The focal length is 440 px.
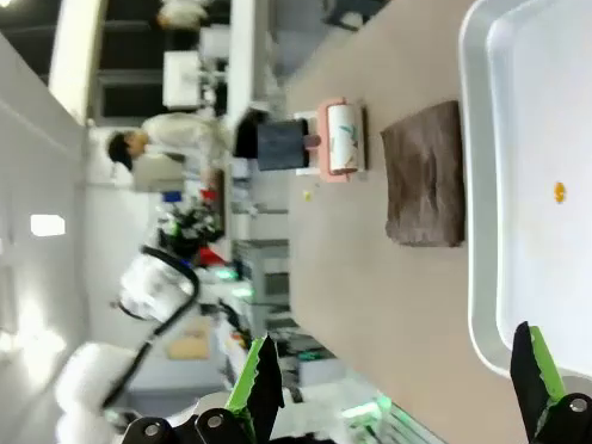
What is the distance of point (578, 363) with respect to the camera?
0.288m

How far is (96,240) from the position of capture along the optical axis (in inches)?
205.11

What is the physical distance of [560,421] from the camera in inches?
2.80

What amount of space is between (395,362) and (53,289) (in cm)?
420.8

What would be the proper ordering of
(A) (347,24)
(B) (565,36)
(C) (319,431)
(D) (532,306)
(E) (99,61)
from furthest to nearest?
(E) (99,61) → (A) (347,24) → (C) (319,431) → (D) (532,306) → (B) (565,36)

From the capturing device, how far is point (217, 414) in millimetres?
90

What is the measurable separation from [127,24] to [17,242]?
3517 mm

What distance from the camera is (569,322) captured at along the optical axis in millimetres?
300

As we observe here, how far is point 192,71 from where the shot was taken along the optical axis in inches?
185.38

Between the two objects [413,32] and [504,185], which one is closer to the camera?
[504,185]

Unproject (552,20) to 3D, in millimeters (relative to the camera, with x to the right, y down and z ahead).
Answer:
(216, -170, 298)

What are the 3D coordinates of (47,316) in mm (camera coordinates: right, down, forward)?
(-2356, 902, 3604)

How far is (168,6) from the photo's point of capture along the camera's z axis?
468.2 centimetres

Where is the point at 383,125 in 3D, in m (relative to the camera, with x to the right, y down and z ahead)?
(0.127, -0.139, 0.613)

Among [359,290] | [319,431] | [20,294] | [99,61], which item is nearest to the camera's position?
[359,290]

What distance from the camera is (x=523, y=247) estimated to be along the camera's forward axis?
35.6cm

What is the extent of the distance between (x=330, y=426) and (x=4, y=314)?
9.336 feet

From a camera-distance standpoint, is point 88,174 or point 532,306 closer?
point 532,306

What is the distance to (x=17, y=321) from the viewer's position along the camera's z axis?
290.5 cm

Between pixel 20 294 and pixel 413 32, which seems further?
pixel 20 294

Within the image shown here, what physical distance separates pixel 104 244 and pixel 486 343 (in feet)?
18.206

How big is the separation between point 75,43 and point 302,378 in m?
4.805

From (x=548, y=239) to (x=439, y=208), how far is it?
0.499 feet
